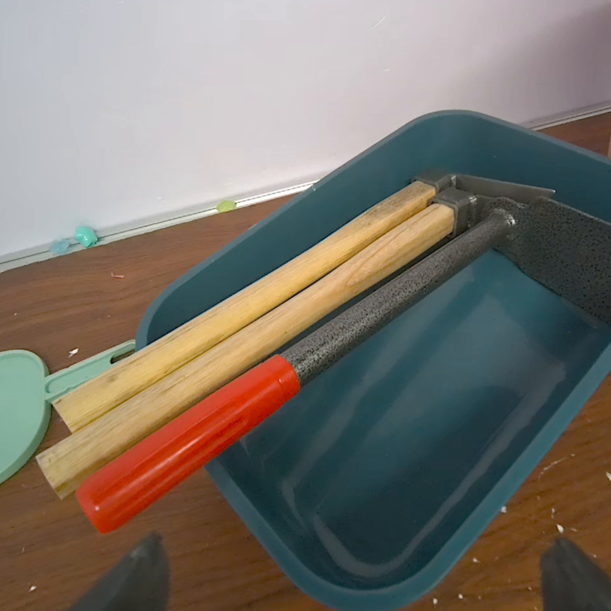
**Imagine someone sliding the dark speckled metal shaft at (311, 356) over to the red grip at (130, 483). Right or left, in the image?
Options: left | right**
left

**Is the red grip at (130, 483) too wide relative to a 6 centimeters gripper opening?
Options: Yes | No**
No

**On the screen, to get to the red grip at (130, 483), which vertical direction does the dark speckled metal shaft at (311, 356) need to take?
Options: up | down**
down

